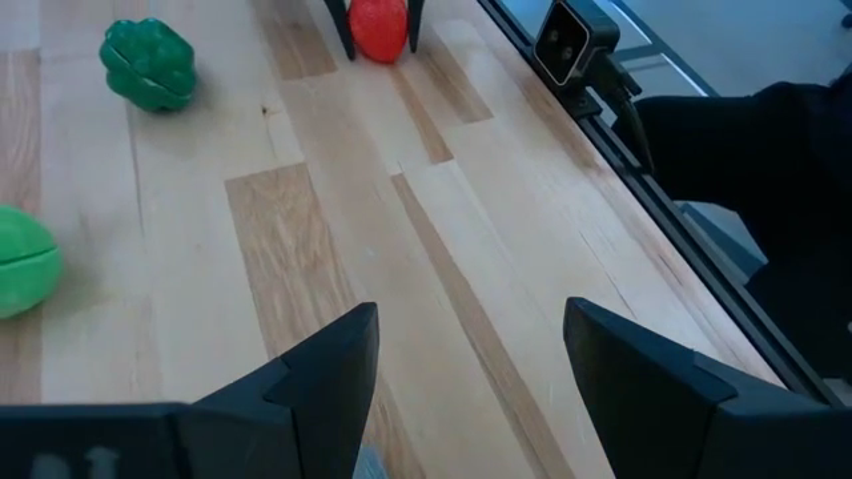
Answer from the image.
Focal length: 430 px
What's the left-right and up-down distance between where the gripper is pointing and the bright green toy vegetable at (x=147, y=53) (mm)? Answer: Left: 168 mm, then up: 74 mm.
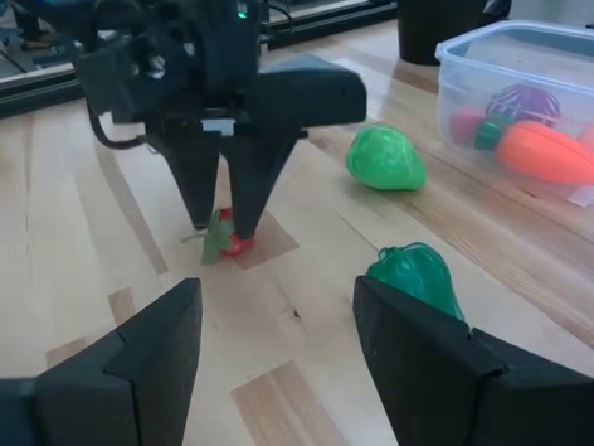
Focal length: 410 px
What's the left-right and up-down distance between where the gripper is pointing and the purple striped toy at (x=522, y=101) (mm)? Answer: Right: 193 mm, then up: 34 mm.
